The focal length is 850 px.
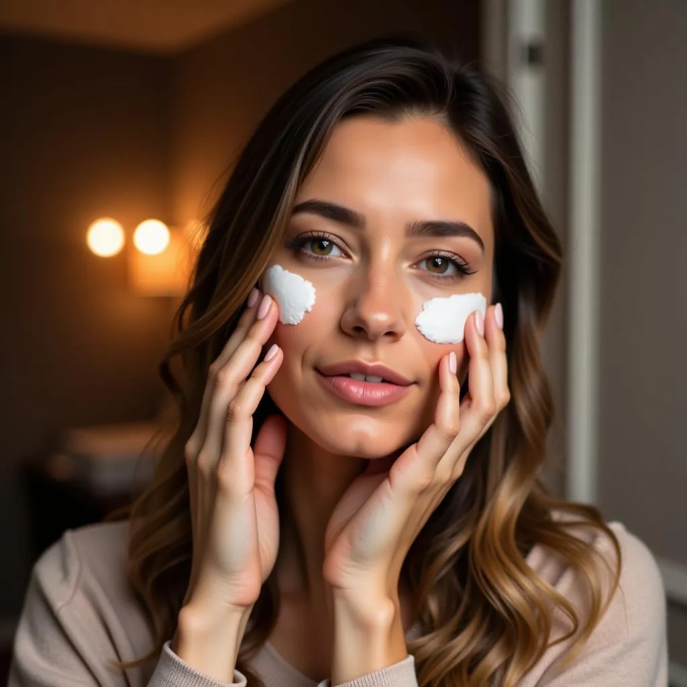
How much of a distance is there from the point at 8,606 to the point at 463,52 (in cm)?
336

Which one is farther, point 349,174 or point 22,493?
point 22,493

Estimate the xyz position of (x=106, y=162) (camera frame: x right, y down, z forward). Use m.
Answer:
(-1.24, -0.95, 4.47)

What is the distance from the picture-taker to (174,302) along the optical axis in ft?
15.4

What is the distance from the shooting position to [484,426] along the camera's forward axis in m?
1.25

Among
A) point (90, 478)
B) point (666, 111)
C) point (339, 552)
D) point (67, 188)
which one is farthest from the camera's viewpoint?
point (67, 188)

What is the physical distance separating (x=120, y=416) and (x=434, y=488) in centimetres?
361

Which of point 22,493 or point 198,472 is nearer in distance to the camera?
point 198,472

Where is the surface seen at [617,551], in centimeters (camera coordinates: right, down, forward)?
(41, 31, 127)

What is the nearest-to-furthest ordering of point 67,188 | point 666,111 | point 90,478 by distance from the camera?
point 666,111 < point 90,478 < point 67,188

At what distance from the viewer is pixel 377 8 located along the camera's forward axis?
3287 mm

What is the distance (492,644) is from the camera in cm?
125

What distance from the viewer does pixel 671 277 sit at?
1709 millimetres

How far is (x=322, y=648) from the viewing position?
4.19 ft

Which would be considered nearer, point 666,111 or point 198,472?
point 198,472

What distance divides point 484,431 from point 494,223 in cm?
33

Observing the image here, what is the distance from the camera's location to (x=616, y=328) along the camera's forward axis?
73.6 inches

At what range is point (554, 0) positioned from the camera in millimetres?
2051

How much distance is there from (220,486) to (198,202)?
3403 mm

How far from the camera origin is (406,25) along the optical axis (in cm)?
311

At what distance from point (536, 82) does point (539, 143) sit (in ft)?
0.50

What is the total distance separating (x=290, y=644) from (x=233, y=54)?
355 centimetres

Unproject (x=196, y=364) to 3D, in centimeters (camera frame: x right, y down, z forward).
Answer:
(-24, 4, 141)
